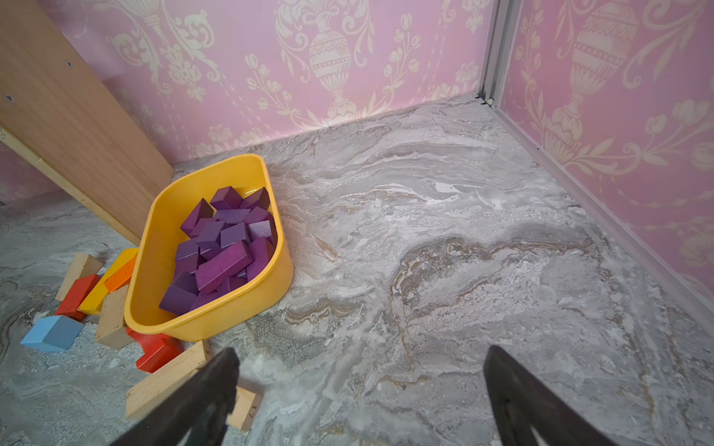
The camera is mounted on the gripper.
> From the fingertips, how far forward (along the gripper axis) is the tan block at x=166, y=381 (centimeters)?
8.7 centimeters more.
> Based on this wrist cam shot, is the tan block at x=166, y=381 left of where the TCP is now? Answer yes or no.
Yes
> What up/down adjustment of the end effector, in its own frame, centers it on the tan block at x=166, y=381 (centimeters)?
Move the gripper 15.2 centimeters down.
